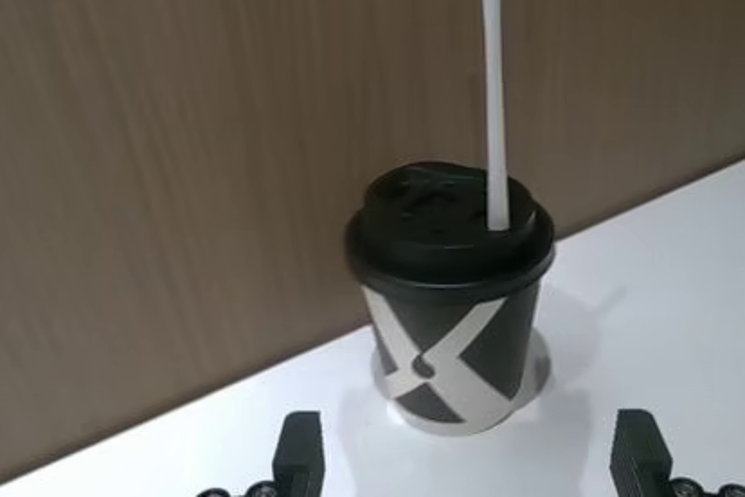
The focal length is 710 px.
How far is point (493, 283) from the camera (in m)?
0.27
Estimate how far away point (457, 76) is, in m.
0.37
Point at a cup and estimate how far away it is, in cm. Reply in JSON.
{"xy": [450, 305], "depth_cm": 26.5}
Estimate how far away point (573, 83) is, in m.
0.42
